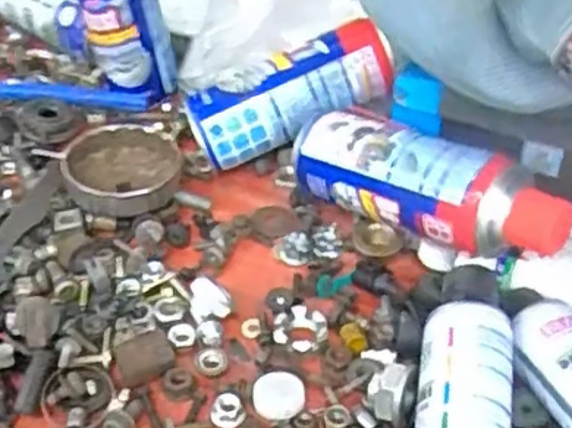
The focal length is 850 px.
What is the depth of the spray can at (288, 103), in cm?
66.2
